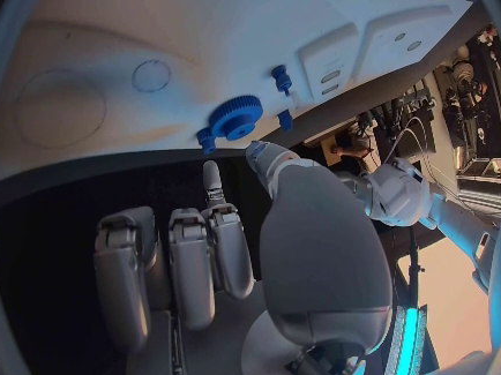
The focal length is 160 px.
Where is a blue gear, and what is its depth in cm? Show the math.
Position in the image: (237, 118)
Opposite edges: (211, 131), (261, 106)
Apparent span = sqrt((261 - 211)**2 + (131 - 106)**2) = 56 px
Physical span ~ 5.7 cm
Depth = focal length * physical span / apparent span = 160 * 5.7 / 56 = 16.3 cm
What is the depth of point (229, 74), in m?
0.104
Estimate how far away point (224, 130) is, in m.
0.164
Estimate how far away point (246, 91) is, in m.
0.138
